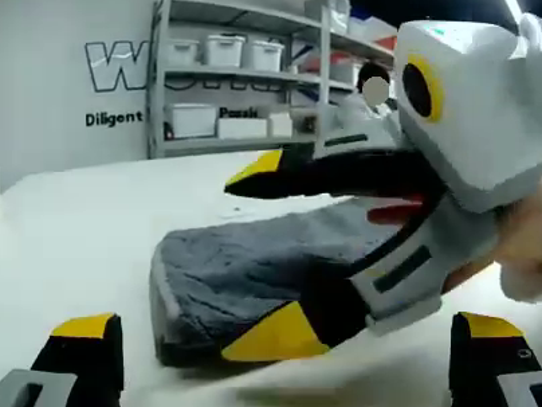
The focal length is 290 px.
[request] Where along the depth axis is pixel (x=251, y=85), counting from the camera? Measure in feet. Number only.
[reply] 9.1
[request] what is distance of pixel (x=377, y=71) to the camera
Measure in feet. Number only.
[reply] 5.6
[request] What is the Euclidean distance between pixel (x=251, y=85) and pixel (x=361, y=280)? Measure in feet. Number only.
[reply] 9.7
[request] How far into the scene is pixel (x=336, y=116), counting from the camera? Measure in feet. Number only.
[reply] 5.7
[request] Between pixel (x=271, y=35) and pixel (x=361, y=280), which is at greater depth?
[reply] pixel (x=271, y=35)
